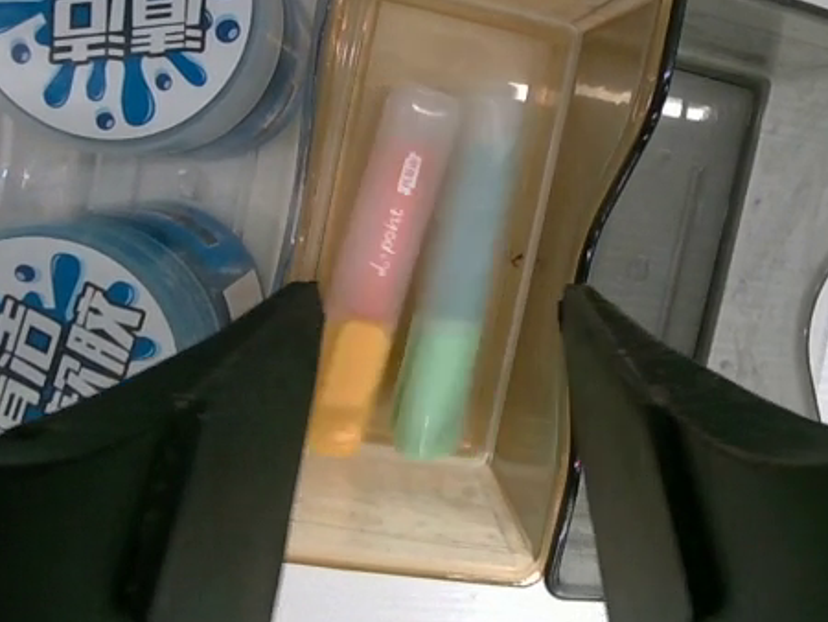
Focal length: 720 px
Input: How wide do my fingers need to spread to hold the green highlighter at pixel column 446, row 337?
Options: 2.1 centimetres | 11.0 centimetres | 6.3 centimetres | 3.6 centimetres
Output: 2.1 centimetres
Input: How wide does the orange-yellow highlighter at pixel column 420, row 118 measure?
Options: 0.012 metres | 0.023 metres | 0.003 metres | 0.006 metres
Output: 0.023 metres
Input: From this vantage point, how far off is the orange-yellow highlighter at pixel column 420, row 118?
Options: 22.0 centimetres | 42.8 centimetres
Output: 22.0 centimetres
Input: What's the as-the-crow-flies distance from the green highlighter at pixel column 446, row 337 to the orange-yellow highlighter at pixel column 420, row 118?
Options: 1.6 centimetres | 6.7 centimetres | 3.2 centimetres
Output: 6.7 centimetres
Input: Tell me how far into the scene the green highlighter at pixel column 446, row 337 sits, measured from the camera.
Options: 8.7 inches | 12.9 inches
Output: 8.7 inches
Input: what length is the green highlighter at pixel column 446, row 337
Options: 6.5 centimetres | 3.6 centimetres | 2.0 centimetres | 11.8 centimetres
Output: 11.8 centimetres
